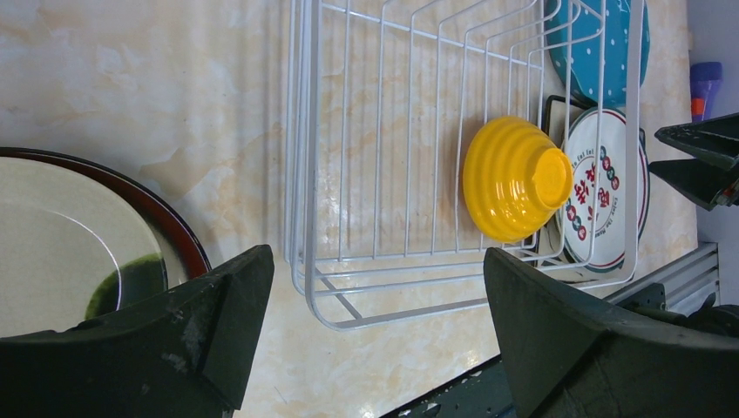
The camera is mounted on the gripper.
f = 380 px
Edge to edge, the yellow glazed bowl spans 9.8cm.
